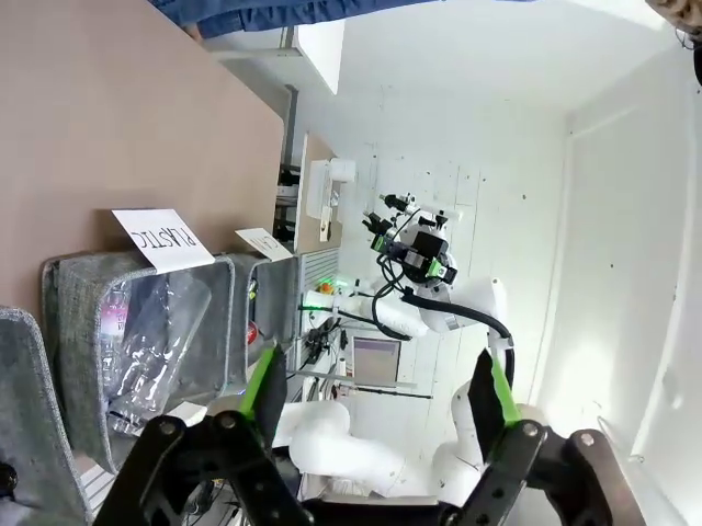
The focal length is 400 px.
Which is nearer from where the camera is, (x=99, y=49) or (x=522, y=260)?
(x=99, y=49)

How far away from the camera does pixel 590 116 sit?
2992 mm

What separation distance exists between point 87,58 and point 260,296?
2.183 ft

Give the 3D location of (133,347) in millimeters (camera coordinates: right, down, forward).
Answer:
(-297, 107, 482)

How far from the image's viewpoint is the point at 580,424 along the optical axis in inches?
102.34

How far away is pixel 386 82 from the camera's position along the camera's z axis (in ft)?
10.807

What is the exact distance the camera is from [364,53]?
9.147 ft

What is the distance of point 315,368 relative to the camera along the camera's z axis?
2.279m

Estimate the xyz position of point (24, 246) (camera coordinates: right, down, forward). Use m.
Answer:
(-0.317, -0.023, 0.294)

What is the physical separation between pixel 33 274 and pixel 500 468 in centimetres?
42.2

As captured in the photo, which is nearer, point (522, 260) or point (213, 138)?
point (213, 138)

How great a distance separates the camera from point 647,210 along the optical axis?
2118 millimetres

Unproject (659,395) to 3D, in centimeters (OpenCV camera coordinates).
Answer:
(177.8, 72.4, 171.9)

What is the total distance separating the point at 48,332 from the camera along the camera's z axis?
315mm

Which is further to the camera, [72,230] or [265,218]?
[265,218]

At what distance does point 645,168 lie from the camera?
213.9 centimetres

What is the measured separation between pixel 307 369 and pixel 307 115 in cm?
233.2

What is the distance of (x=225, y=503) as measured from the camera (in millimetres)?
1010

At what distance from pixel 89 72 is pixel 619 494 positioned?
518 mm

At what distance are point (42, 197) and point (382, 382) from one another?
9.398 ft

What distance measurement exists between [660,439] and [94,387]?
8.128 ft

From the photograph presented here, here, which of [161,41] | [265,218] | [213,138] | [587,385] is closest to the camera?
[161,41]

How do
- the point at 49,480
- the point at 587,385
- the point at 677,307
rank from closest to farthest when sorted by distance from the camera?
the point at 49,480 < the point at 677,307 < the point at 587,385
